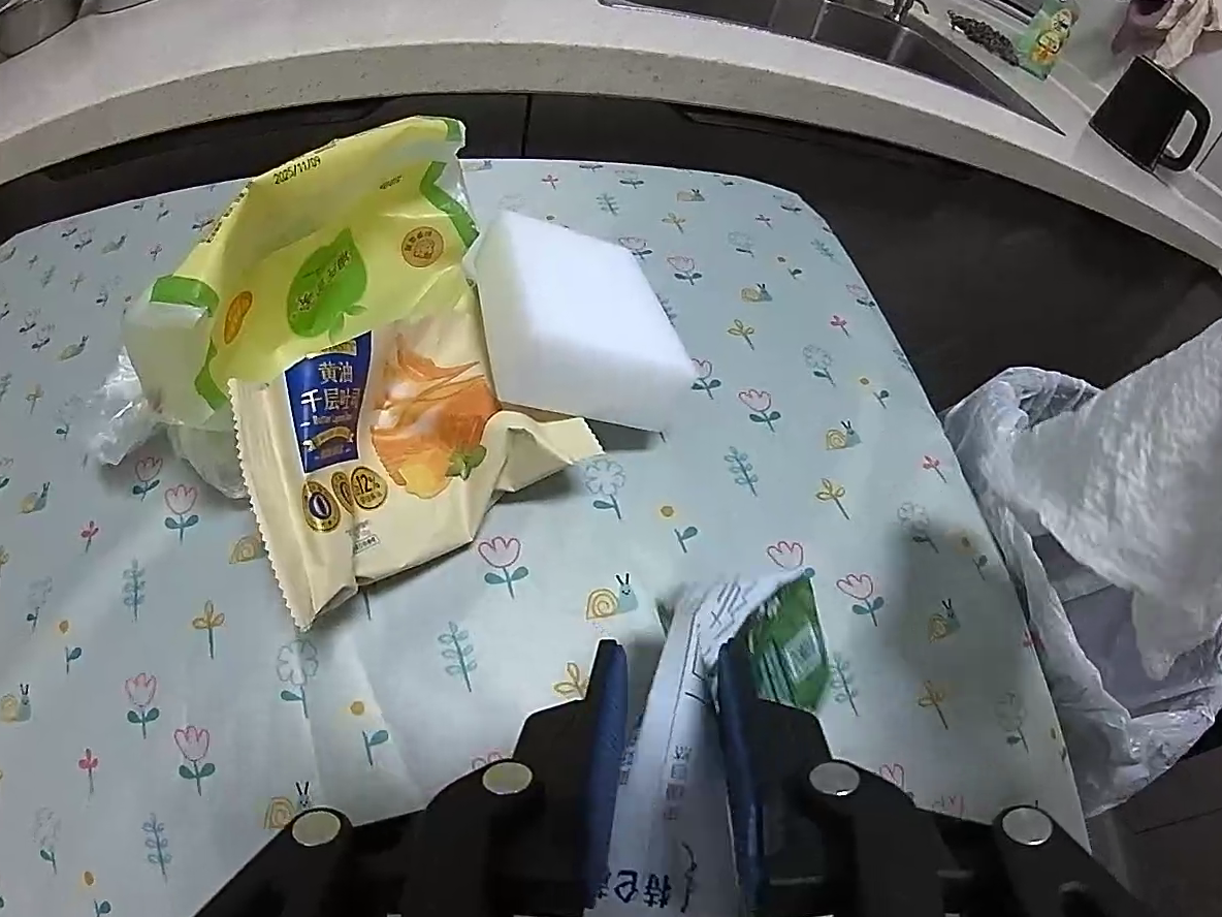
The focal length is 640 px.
| object width the white sponge block (cm) | 8 |
| the beige pouch at (378, 452) depth (cm) | 21 |
| camera-to-white sponge block distance (cm) | 21 |
